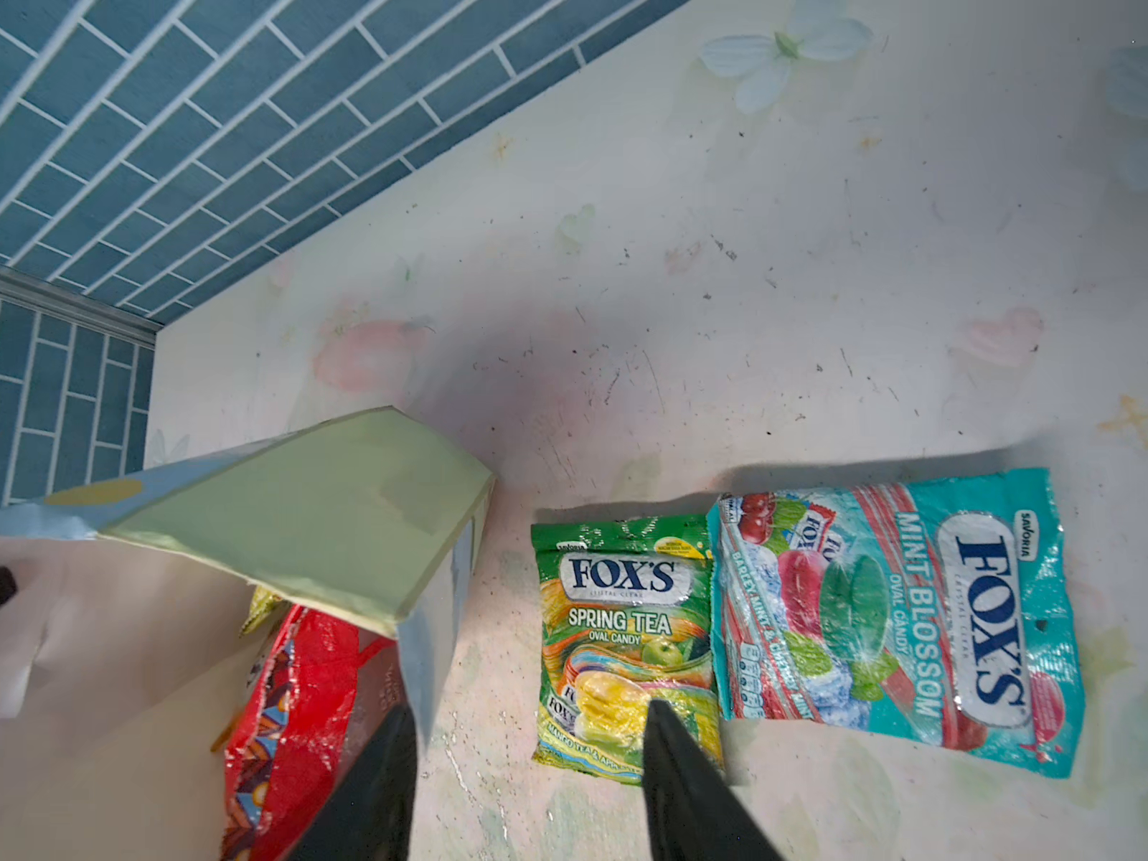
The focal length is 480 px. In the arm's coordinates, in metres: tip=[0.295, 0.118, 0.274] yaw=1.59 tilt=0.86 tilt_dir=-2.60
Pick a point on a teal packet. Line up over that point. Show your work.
Teal packet: at (893, 623)
Spot straight below the gripper: (714, 629)
Error right in the image ≈ 0.089 m
Error up in the image ≈ 0.007 m
Image right, in the arm's axes = (cos(yaw), sin(yaw)) = (cos(1.59), sin(1.59)) = (-0.019, 1.000)
Image up, in the arm's axes = (-sin(yaw), cos(yaw)) = (-1.000, -0.019)
Move = error right × image right + error up × image up = 0.089 × (-0.019, 1.000) + 0.007 × (-1.000, -0.019) = (-0.009, 0.089) m
New position = tip + move = (0.295, 0.118) + (-0.009, 0.089) = (0.286, 0.207) m
Distance to move = √((-0.009)² + 0.089²) = 0.089 m
Lined up before the move (within 0.02 m)? 0.089 ≥ 0.02, so no
